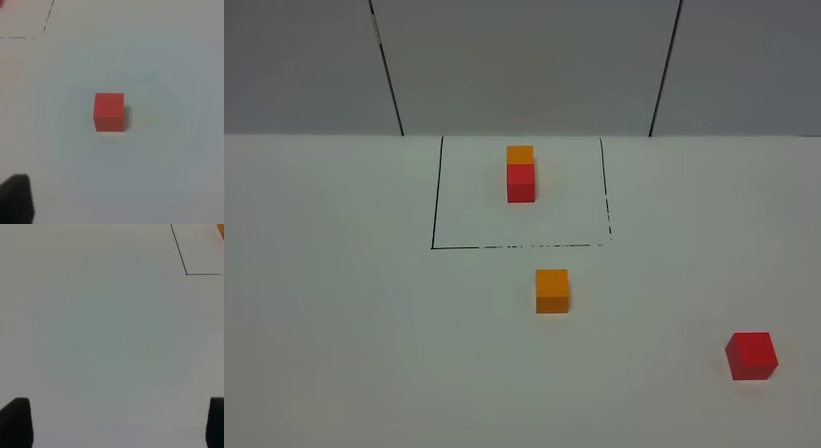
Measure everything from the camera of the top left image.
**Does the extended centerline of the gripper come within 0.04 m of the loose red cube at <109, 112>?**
No

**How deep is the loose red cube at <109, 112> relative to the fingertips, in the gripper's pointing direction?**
213 mm

